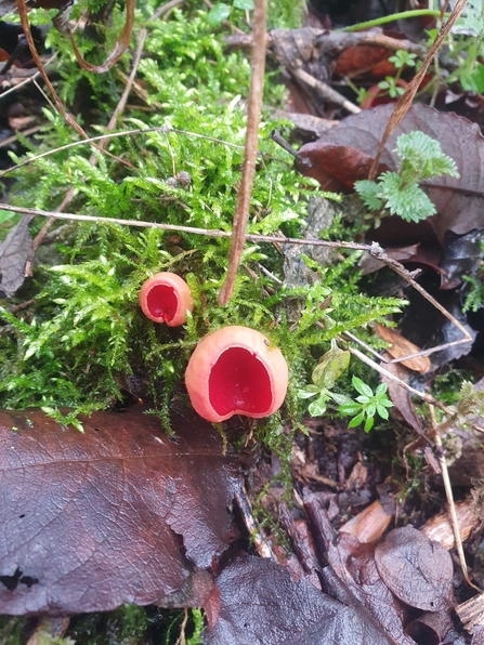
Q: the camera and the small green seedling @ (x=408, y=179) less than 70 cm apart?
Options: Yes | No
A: Yes
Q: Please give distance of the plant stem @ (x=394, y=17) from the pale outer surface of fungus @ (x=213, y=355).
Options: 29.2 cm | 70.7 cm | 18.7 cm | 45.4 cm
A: 18.7 cm
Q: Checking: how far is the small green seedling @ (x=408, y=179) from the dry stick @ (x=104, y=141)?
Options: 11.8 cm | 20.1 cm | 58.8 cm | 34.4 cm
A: 11.8 cm
